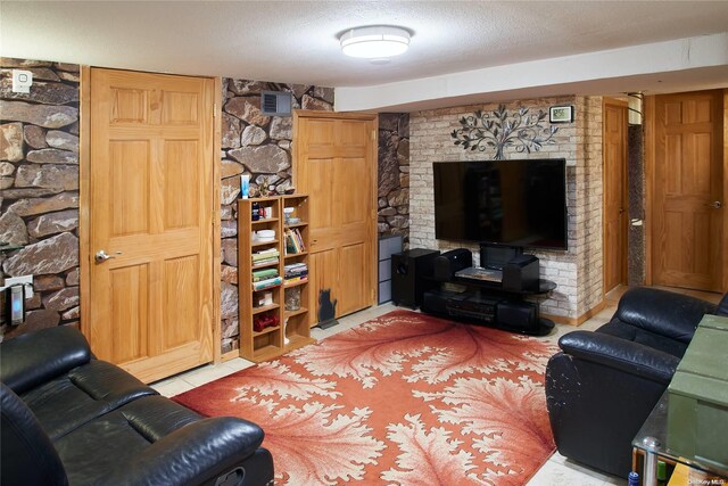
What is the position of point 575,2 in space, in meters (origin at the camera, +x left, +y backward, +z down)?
(-0.94, -2.39, -1.07)

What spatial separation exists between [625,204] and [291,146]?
3909 mm

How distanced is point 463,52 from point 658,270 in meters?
4.34

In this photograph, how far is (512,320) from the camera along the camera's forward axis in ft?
15.6

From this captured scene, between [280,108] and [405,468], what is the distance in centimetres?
301

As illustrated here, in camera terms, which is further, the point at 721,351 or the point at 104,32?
the point at 104,32

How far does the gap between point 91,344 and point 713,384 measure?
135 inches

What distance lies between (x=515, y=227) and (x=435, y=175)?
1.01m

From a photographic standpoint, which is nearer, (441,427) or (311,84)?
(441,427)

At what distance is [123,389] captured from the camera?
2.38 metres

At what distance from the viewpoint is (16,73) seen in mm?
3059

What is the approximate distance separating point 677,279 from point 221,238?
516cm

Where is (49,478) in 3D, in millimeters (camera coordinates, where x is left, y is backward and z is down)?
(868, -1479, 650)

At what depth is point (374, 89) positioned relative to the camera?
4824mm

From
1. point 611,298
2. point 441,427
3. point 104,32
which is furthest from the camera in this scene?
point 611,298

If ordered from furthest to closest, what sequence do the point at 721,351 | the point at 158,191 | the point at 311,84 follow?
the point at 311,84 > the point at 158,191 > the point at 721,351

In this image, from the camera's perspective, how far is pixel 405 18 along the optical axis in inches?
100

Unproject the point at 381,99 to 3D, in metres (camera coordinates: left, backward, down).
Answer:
(-0.16, -4.78, -1.28)

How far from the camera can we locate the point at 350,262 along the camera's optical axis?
539cm

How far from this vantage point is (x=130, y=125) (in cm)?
357

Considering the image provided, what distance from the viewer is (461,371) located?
12.9ft

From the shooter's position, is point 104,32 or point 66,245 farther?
point 66,245

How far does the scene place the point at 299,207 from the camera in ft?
15.4
